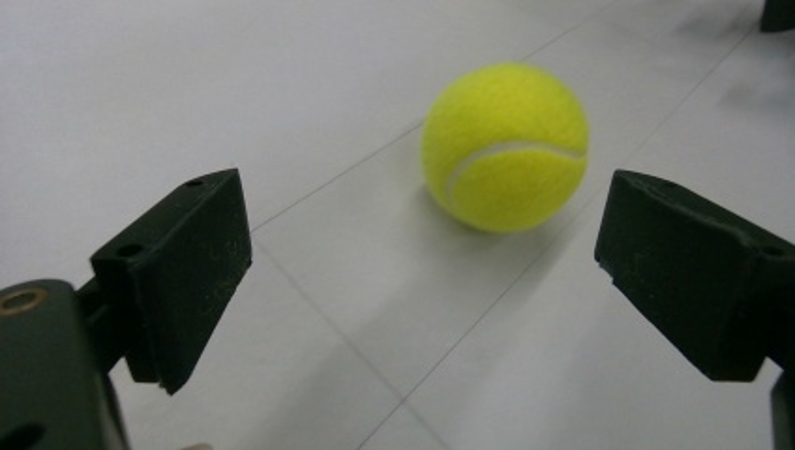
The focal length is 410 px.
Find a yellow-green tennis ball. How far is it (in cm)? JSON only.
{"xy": [507, 124], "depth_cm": 13.6}
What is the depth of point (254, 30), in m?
0.262
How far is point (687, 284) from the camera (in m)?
0.072
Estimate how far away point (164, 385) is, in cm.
6.8
